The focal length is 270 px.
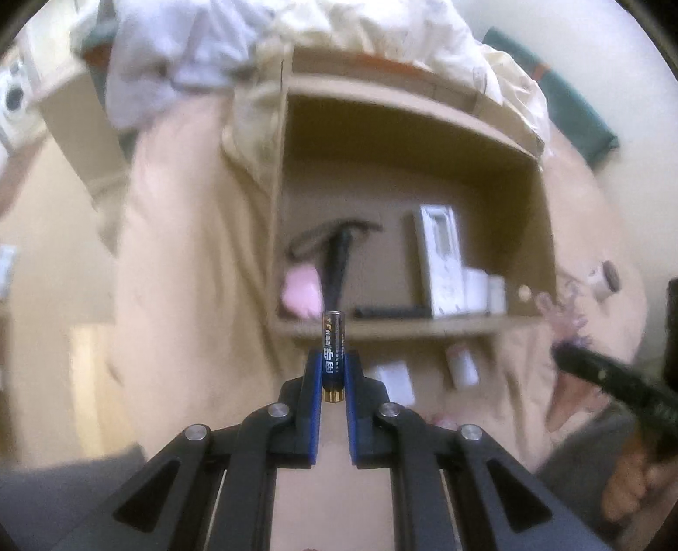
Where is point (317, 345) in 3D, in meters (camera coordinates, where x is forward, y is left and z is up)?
(0.240, 0.020, -0.064)

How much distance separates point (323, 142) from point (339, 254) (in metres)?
0.11

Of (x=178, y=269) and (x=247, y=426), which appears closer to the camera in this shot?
(x=247, y=426)

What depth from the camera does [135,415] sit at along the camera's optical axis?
0.18 m

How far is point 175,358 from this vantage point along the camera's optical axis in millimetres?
209

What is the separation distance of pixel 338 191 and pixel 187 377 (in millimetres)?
240

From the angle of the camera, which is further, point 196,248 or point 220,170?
point 220,170

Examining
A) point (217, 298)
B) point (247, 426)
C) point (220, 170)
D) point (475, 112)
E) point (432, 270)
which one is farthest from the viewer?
point (475, 112)

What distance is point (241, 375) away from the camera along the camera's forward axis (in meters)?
0.22

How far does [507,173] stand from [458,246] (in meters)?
0.12

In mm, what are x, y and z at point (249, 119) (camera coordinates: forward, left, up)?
(288, 112, 200)

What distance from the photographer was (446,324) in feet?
0.72

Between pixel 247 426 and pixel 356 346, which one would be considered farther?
pixel 356 346

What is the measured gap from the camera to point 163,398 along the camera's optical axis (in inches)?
7.50

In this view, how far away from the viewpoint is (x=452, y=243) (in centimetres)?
27.9

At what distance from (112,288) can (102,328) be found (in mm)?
47

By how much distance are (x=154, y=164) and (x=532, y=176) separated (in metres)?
0.48

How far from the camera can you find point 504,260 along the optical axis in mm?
298

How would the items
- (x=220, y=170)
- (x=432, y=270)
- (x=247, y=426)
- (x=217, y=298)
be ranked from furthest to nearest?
1. (x=220, y=170)
2. (x=432, y=270)
3. (x=217, y=298)
4. (x=247, y=426)

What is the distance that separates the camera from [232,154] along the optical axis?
0.30 meters

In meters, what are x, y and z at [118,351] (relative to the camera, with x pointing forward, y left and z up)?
(0.197, 0.224, -0.074)

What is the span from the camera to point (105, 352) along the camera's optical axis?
19.2 cm

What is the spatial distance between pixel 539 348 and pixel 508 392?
9.0 cm
